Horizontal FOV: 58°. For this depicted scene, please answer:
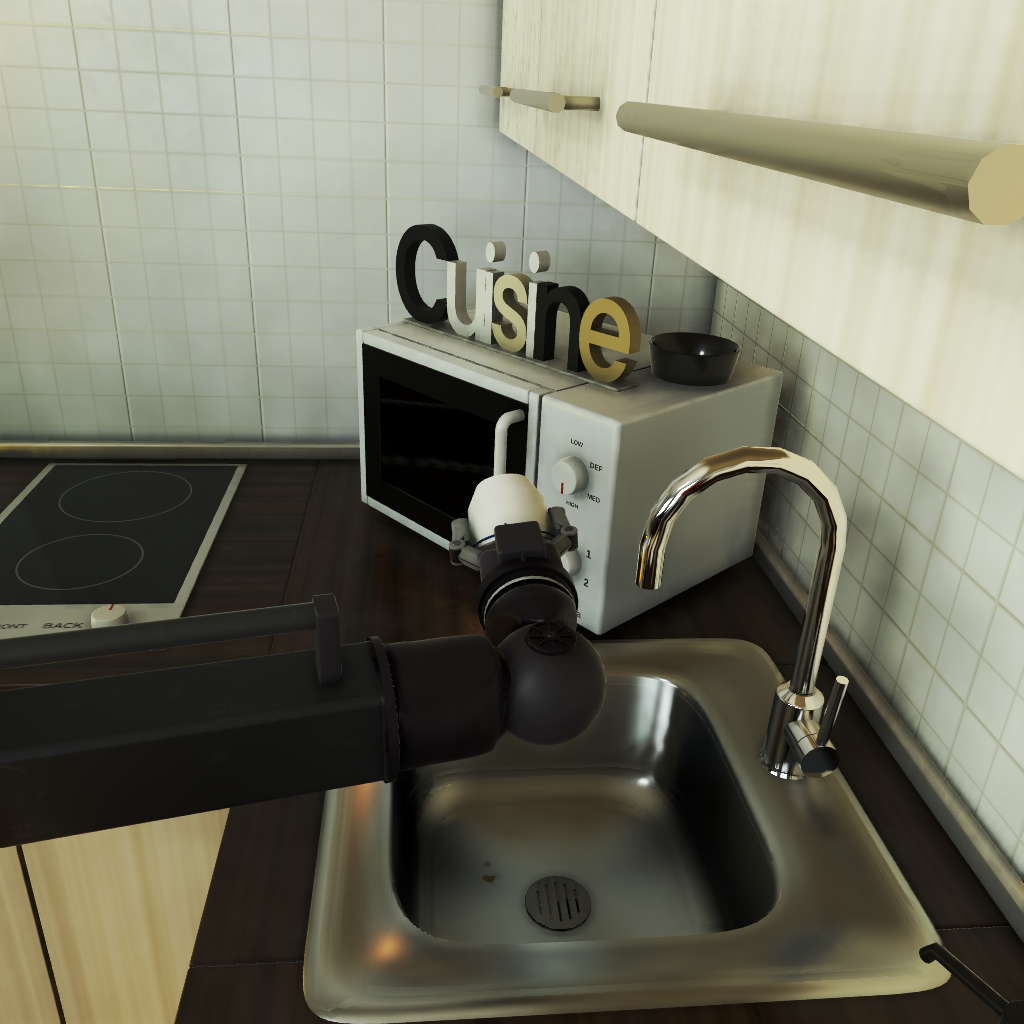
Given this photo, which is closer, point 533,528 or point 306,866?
point 533,528

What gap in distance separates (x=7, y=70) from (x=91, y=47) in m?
0.115

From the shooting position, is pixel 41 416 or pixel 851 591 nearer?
pixel 851 591

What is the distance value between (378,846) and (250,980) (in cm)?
14.0

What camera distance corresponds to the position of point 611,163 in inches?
20.79

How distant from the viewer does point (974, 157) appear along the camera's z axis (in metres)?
0.126

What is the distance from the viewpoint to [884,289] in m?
0.218

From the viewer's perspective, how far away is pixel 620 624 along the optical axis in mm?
1049

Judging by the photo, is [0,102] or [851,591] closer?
[851,591]

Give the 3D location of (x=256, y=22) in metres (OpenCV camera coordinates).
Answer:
(-0.336, -0.644, 1.202)

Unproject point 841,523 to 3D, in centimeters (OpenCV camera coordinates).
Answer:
(26.3, 0.9, 72.8)

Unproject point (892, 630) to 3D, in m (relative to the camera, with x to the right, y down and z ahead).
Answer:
(0.369, 0.115, 0.886)

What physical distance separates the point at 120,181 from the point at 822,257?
49.51 inches

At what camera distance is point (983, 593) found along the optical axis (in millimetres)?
742

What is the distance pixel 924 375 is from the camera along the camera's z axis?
201mm

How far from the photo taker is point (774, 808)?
2.580ft

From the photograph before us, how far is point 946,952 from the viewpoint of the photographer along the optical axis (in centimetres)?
46.6

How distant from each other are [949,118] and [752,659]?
0.853m

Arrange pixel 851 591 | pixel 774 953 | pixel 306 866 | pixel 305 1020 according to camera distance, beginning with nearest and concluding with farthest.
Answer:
pixel 305 1020
pixel 774 953
pixel 306 866
pixel 851 591

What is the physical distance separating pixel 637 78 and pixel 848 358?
292 mm

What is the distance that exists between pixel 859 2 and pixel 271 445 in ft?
4.244

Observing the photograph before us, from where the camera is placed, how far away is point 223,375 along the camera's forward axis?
1.398 metres

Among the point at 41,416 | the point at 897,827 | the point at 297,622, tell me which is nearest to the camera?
the point at 297,622
